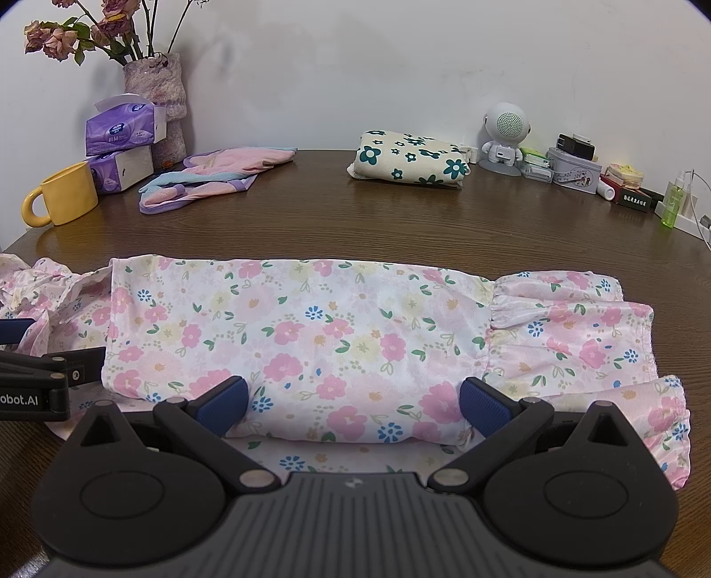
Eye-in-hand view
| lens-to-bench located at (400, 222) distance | 31.9cm |
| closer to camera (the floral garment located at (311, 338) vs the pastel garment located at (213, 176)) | The floral garment |
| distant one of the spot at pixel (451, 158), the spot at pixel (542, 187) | The spot at pixel (542, 187) |
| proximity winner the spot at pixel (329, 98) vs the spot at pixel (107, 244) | The spot at pixel (107, 244) |
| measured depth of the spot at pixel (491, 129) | 49.6cm |
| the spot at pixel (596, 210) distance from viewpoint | 41.4cm |
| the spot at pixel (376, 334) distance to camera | 17.5cm |
